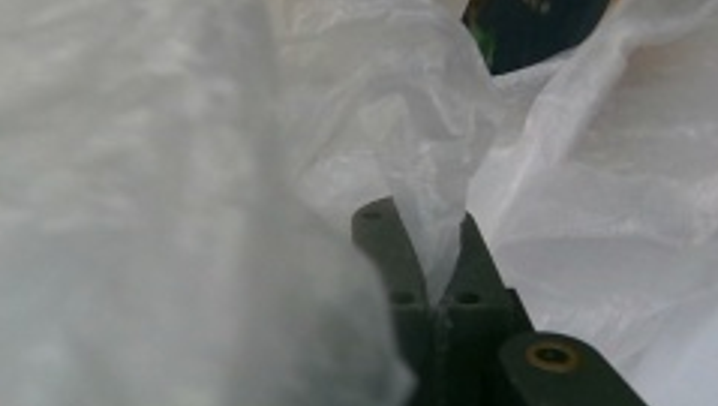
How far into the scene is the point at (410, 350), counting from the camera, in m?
0.078m
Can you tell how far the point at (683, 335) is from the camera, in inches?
7.6in
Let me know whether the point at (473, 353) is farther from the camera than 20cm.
no
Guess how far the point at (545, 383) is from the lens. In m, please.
0.068m
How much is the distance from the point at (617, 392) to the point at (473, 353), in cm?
1.8cm
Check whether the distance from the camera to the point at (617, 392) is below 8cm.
yes
